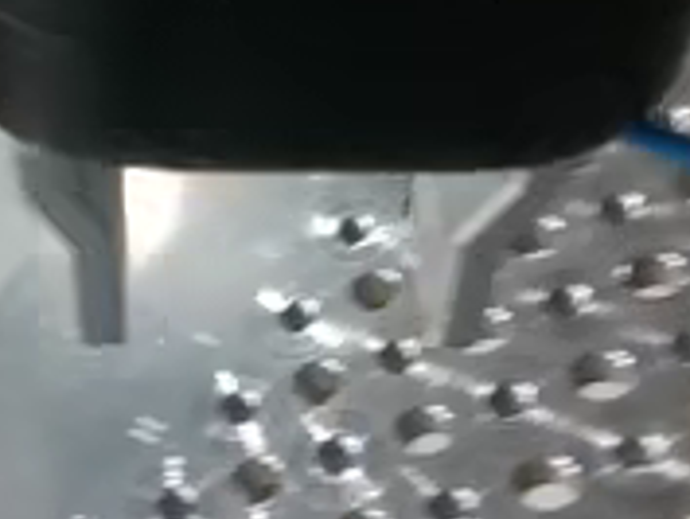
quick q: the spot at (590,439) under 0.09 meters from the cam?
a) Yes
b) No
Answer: b)
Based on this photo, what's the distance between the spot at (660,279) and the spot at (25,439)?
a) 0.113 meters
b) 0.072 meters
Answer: a)
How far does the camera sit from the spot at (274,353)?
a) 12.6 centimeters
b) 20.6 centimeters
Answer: b)
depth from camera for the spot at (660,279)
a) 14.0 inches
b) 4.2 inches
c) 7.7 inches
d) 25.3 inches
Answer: c)
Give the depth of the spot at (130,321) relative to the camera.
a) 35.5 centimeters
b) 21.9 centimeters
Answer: b)
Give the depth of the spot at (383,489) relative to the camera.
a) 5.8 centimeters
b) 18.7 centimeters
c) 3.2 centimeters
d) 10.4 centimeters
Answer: b)
